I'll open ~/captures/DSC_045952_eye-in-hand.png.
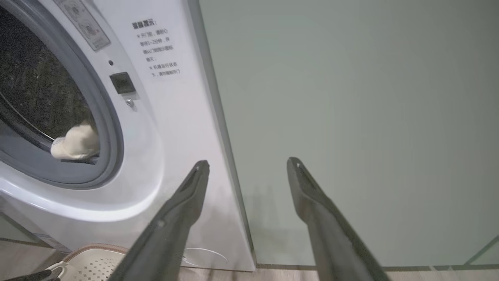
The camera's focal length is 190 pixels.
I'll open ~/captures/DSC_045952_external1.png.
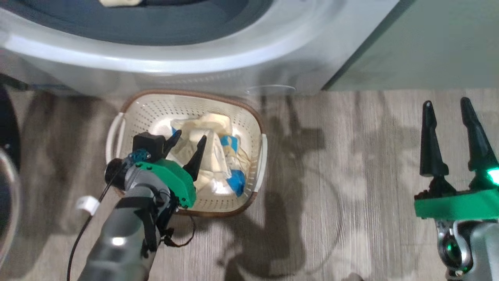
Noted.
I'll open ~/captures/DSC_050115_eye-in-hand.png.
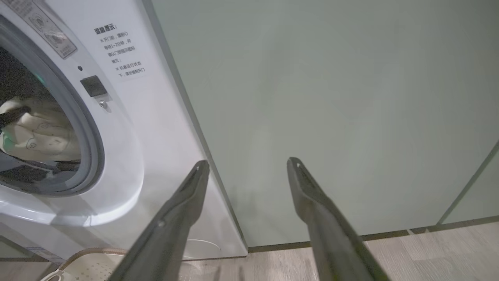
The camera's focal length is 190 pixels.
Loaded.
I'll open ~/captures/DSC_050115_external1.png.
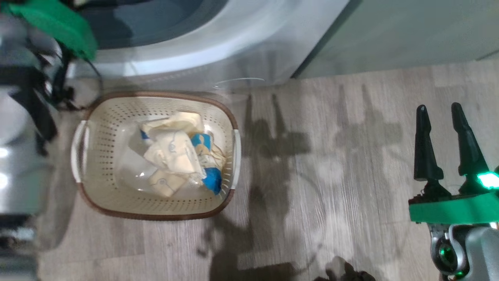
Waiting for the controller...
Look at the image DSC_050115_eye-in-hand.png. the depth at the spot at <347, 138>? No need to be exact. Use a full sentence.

The distance between the lens and the spot at <347, 138> is 10 inches.

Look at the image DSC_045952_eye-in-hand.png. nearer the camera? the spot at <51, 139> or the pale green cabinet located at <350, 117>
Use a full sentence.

The nearer to the camera, of the spot at <51, 139> and the pale green cabinet located at <350, 117>, is the pale green cabinet located at <350, 117>.

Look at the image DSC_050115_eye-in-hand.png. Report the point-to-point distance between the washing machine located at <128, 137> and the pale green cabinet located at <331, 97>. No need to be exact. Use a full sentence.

The distance separating the washing machine located at <128, 137> and the pale green cabinet located at <331, 97> is roughly 11 inches.

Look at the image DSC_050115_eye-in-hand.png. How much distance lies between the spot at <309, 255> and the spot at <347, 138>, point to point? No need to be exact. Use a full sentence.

Measured in 3D, the distance from the spot at <309, 255> to the spot at <347, 138> is 15 inches.

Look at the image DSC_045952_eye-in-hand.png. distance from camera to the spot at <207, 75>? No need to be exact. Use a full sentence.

The spot at <207, 75> lies at roughly 7 inches from the camera.

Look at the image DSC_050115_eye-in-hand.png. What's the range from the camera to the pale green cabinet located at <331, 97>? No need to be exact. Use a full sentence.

The scene depth at the pale green cabinet located at <331, 97> is 8 inches.

